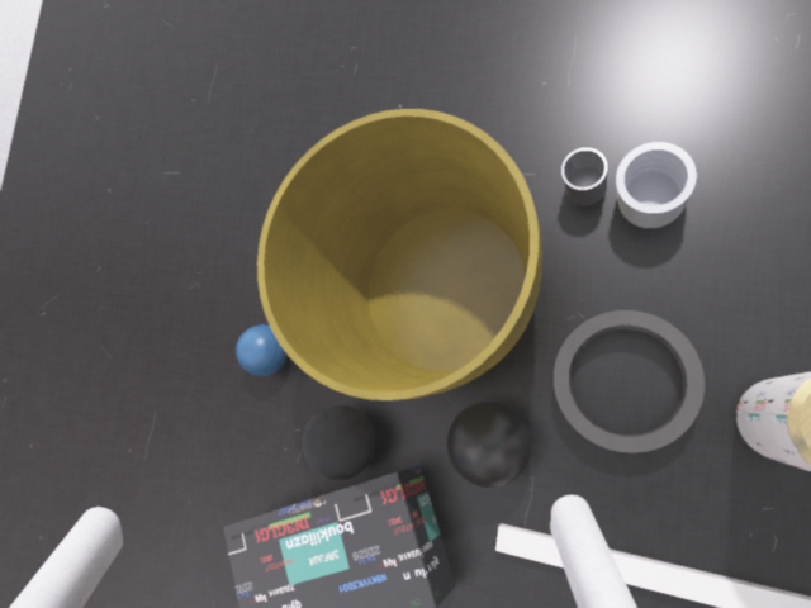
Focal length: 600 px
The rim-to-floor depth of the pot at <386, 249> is 5.1 in.
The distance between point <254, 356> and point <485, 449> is 8.1 in.
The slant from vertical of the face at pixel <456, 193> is 13°.
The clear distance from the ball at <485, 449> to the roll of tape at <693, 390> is 1.0 in.
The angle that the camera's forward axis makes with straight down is 21°.
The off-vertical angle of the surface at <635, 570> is 90°.
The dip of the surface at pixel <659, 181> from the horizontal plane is 0°.
